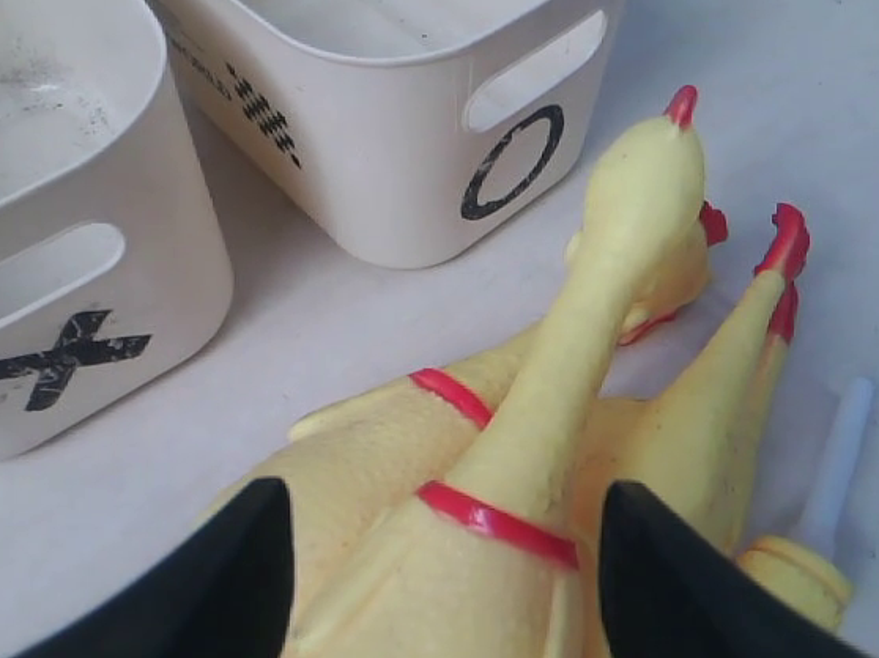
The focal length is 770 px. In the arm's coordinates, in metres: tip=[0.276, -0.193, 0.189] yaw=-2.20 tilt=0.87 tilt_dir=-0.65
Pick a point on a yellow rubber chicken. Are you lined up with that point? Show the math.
Yellow rubber chicken: at (441, 633)
Going straight down, the gripper lands at: (435, 626)
Error right in the picture ≈ 0.002 m
Error up in the picture ≈ -0.001 m
Picture right, in the arm's axes = (cos(yaw), sin(yaw)) = (cos(-2.20), sin(-2.20)) = (-0.589, -0.808)
Picture up, in the arm's axes = (-sin(yaw), cos(yaw)) = (0.808, -0.589)
Move = error right × picture right + error up × picture up = 0.002 × (-0.589, -0.808) + (-0.001) × (0.808, -0.589) = (-0.002, -0.001) m
Target = tip + move = (0.276, -0.193) + (-0.002, -0.001) = (0.274, -0.194) m
Distance to move = √((-0.002)² + (-0.001)²) = 0.002 m
Lined up (within 0.02 m)? 0.002 < 0.02, so yes
